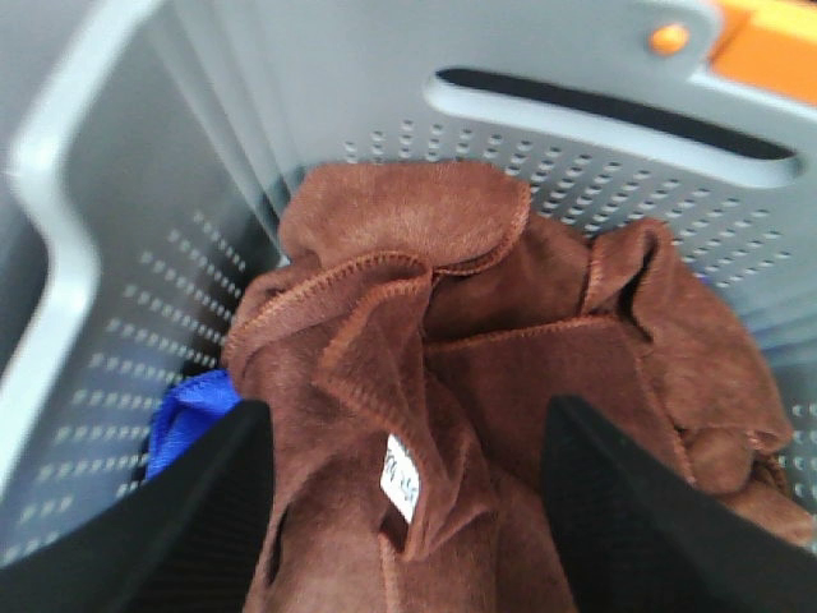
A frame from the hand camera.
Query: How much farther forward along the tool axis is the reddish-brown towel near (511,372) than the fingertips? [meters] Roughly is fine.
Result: The reddish-brown towel near (511,372): 0.11m.
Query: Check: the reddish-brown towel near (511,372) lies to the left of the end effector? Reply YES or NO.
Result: NO.
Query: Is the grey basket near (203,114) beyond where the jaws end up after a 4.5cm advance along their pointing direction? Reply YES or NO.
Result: YES.
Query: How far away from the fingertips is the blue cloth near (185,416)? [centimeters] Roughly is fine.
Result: roughly 14cm
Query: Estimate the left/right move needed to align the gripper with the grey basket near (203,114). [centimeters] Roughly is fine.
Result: 6cm left or so.
